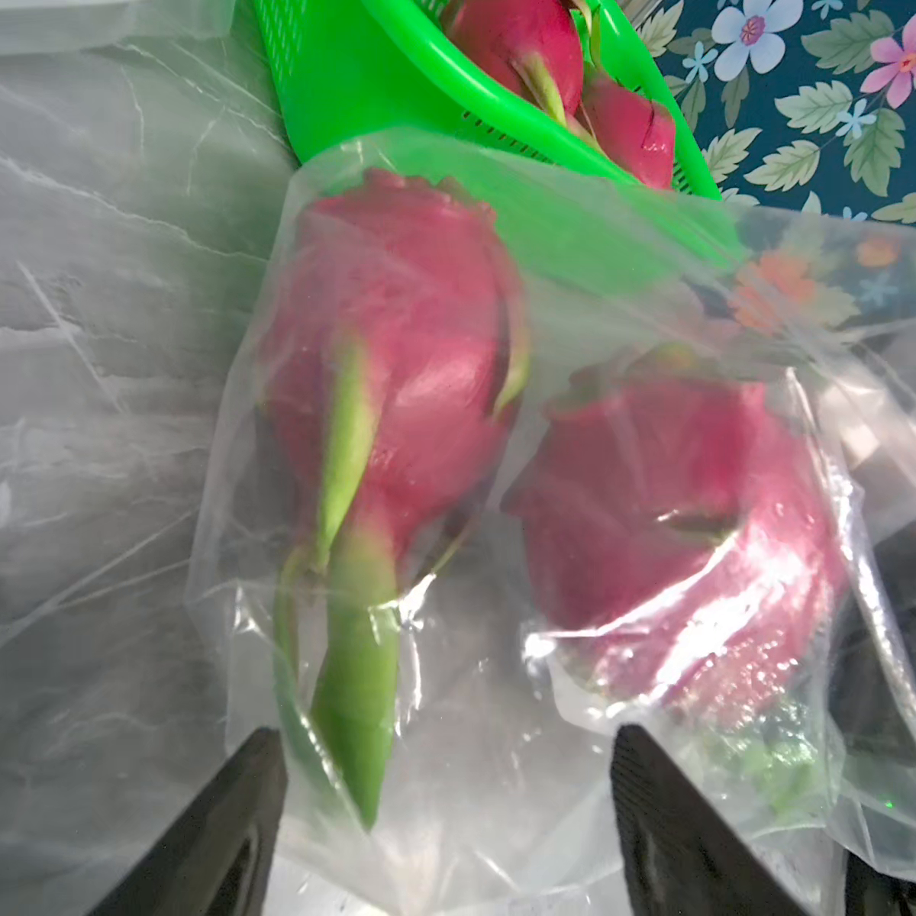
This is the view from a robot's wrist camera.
sideways move needed to align with the green basket at (368, 65)? Answer in a sentence. My estimate is 3.4 centimeters left.
distance from camera to the green basket at (368, 65)? Answer in a sentence. It's roughly 19.4 centimeters from the lens.
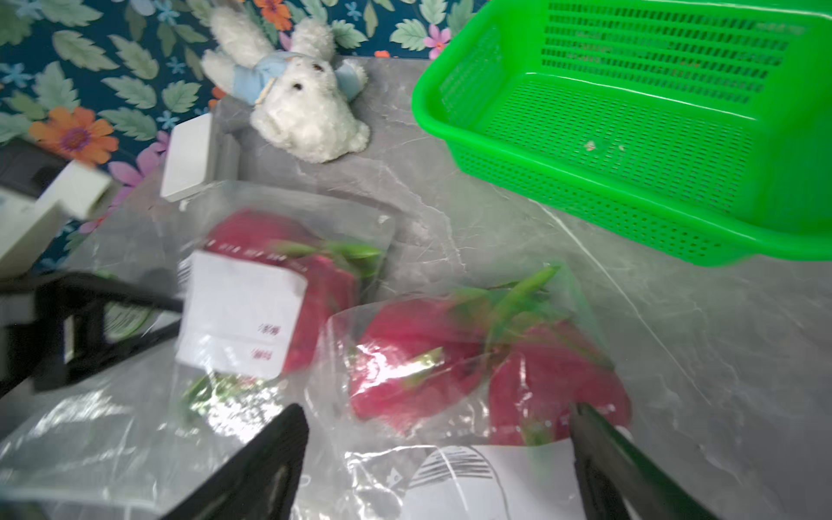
sideways move needed to align with the white bunny toy at (301, 94)? Answer in a sentence. My estimate is 16.3 centimeters left.
distance from camera to the white bunny toy at (301, 94)? Answer in a sentence. It's roughly 37.2 centimeters from the lens.
